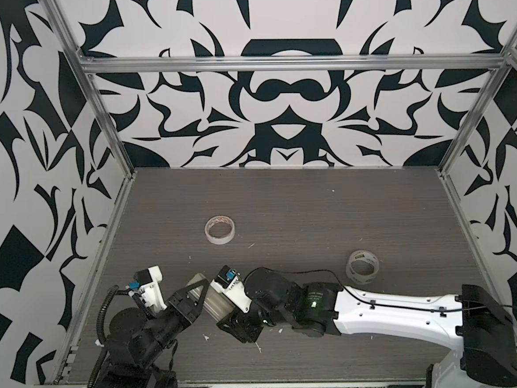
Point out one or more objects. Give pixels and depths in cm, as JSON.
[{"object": "grey battery cover", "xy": [223, 365], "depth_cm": 81.9}, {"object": "white masking tape roll", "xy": [221, 240], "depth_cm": 103.0}]
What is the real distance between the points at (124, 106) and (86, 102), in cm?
10.9
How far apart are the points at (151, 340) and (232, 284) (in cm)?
16.7
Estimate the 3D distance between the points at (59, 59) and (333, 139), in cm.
85.1
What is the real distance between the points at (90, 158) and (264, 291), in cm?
79.0
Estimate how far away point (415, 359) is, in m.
0.818
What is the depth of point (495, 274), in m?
1.019
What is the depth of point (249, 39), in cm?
90.5
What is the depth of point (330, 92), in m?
1.039
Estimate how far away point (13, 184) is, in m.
0.731
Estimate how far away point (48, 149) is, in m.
0.841
